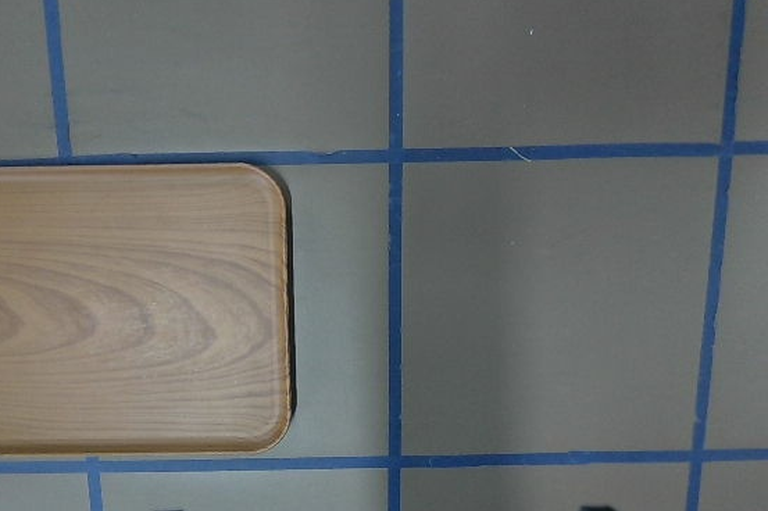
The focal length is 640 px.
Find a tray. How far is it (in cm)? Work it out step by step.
Position in the image: (75, 308)
Opposite edges: (82, 166), (87, 453)
Apparent span = √((87 - 82)² + (453 - 166)²) = 287 px
Real span ≈ 22.5 cm
Depth = focal length · real span / apparent span = 640 · 22.5 / 287 = 50.2 cm
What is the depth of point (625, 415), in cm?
50.7
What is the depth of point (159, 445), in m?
0.512
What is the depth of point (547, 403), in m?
0.505
